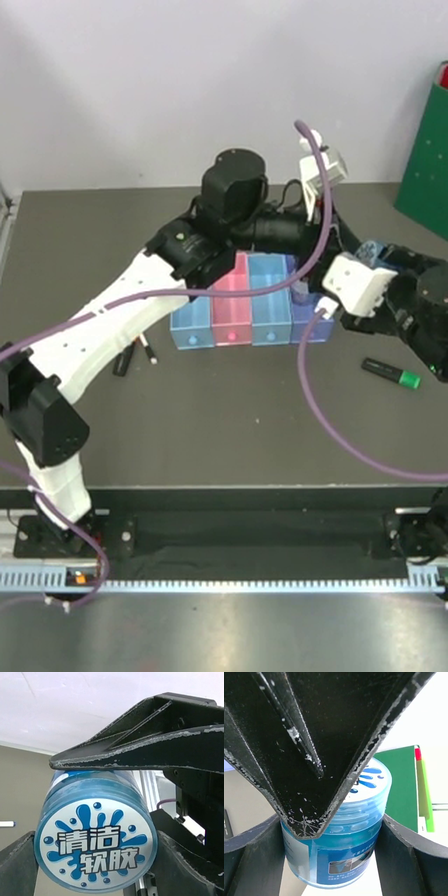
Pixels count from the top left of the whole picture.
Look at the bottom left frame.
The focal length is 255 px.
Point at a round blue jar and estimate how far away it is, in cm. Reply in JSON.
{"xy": [94, 844], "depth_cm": 13.1}
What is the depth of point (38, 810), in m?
0.569
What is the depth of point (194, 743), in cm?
11.9
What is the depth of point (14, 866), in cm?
9.3
